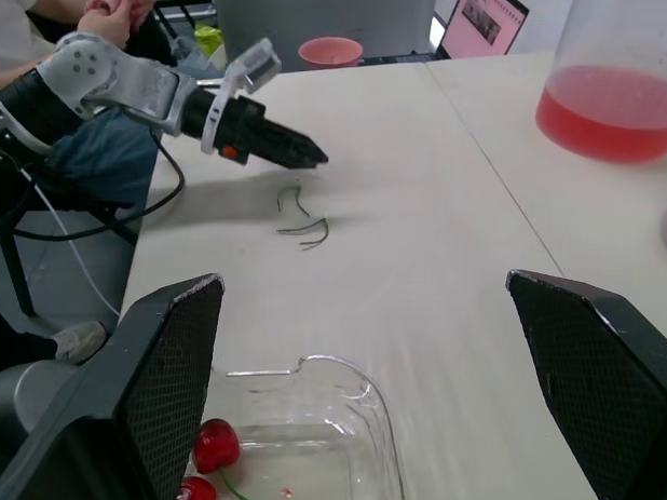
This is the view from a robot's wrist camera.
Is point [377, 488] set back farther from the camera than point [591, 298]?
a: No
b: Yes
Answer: b
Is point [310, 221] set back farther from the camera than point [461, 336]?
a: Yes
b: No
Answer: a
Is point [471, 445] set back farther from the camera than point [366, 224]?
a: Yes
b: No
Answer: b
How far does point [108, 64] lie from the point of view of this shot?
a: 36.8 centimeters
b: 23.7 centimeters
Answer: a
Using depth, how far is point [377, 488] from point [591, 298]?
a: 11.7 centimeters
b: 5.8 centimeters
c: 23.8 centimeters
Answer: c
